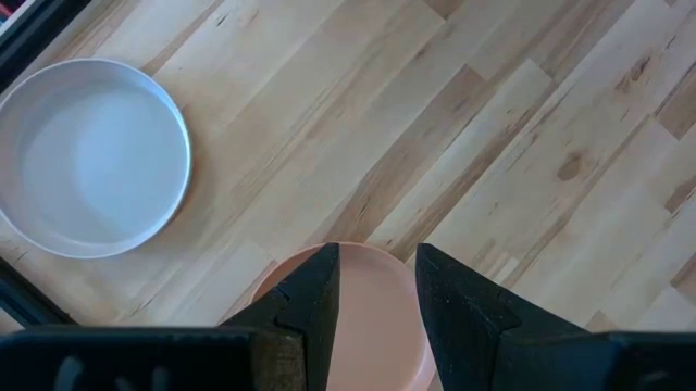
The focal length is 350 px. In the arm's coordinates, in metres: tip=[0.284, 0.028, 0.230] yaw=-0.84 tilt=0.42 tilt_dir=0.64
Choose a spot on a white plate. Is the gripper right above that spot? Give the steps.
White plate: at (95, 146)
Where the gripper would land: (352, 234)
Error right in the picture: about -0.252 m
Error up in the picture: about 0.087 m
Picture right, in the arm's axes = (cos(yaw), sin(yaw)) = (cos(-0.84), sin(-0.84)) = (0.667, -0.745)
Picture up, in the arm's axes = (-sin(yaw), cos(yaw)) = (0.745, 0.667)
Move = error right * picture right + error up * picture up = -0.252 * (0.667, -0.745) + 0.087 * (0.745, 0.667) = (-0.103, 0.246) m
New position = tip + move = (0.284, 0.028) + (-0.103, 0.246) = (0.181, 0.274) m
Distance to move = sqrt((-0.103)^2 + 0.246^2) = 0.267 m
Lined up (within 0.02 m)? 0.267 >= 0.02, so no
